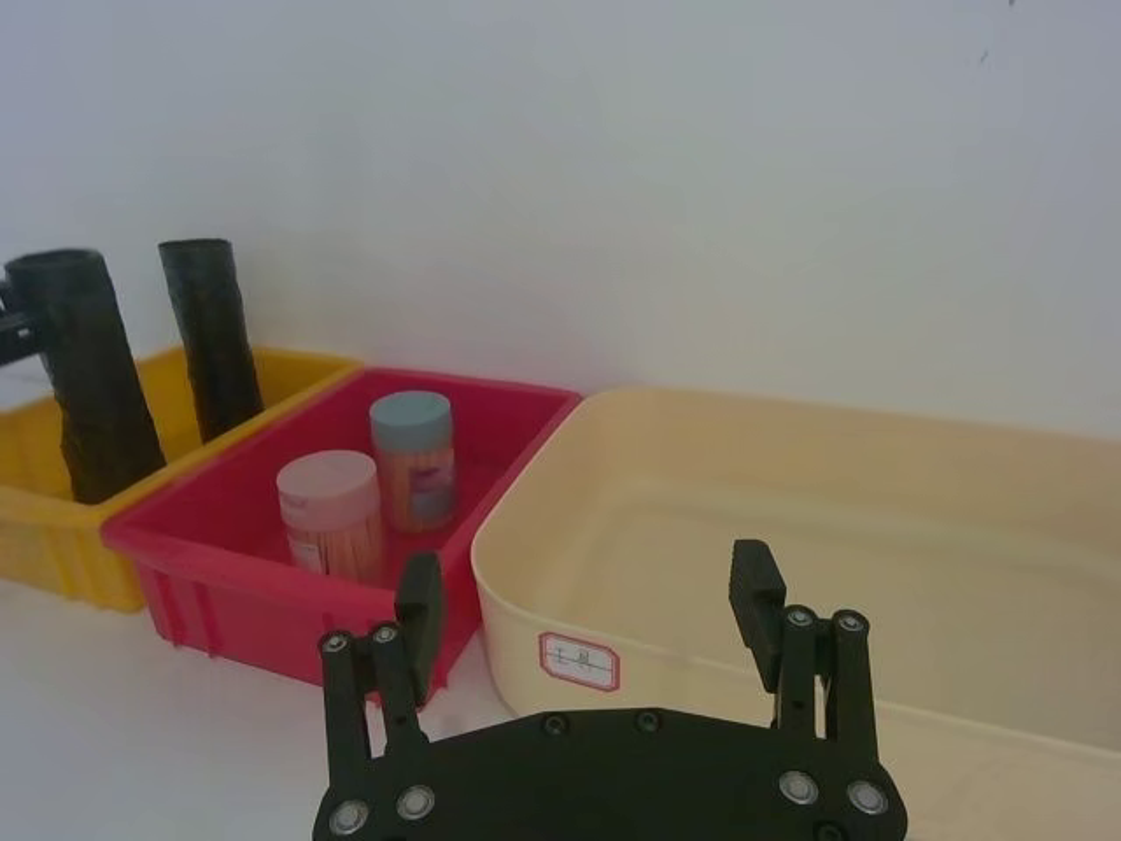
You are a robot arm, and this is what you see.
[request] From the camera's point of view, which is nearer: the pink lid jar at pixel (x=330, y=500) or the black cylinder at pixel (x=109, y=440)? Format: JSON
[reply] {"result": "pink lid jar"}
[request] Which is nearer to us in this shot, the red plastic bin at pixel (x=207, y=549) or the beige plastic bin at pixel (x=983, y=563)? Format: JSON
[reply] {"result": "red plastic bin"}
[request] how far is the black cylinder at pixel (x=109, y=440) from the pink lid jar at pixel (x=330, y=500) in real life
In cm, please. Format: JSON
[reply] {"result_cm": 17.5}
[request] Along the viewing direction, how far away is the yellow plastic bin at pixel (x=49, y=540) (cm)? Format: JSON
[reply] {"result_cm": 35.8}
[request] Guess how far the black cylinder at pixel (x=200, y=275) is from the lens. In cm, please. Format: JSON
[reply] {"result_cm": 45.5}
